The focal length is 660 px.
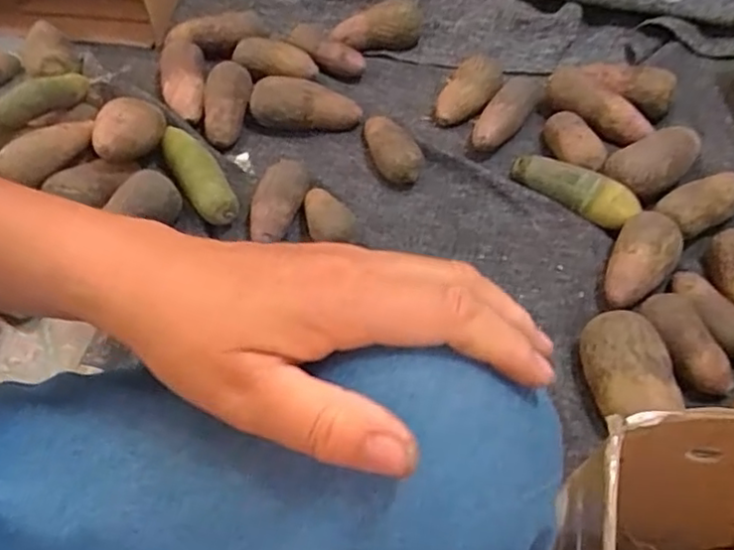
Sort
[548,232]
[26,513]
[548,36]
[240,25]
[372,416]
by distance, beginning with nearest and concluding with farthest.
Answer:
[372,416] < [26,513] < [548,232] < [240,25] < [548,36]

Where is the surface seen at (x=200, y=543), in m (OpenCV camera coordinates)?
(-0.055, 0.088, 0.218)

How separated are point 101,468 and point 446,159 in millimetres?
808

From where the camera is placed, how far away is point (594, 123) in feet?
3.344

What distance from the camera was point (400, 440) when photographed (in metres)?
0.188

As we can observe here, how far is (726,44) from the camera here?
3.883 feet

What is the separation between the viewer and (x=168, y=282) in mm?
220

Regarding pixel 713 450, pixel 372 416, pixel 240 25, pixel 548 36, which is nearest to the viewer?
pixel 372 416

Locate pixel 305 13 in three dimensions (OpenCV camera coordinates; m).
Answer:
(-0.118, -0.502, 1.244)

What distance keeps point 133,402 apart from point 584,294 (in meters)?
0.704

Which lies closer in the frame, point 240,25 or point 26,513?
point 26,513

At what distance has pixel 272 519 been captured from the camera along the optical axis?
21.0 centimetres

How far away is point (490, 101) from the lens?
1017mm

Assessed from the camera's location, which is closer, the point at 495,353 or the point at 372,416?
the point at 372,416

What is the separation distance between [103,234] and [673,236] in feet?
2.579

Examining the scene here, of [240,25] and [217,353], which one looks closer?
[217,353]

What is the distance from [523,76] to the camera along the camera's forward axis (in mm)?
1120

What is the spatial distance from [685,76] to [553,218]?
1.521 ft

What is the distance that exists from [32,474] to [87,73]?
92.8cm

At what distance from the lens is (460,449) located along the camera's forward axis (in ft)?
0.664

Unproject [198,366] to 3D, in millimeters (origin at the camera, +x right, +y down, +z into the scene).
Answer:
(-53, 29, 206)

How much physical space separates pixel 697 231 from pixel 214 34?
2.656ft

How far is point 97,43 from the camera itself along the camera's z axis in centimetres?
114.5
